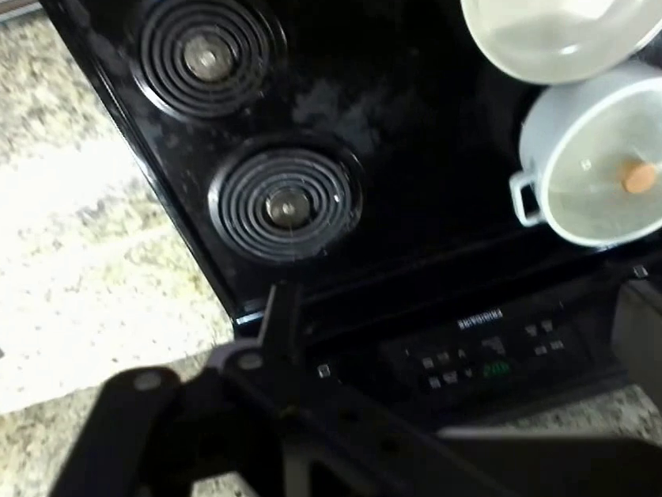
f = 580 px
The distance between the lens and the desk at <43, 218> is 86.6 cm.
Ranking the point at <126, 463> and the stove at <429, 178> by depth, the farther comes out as the stove at <429, 178>.
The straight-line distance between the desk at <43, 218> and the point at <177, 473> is 85.2 cm.
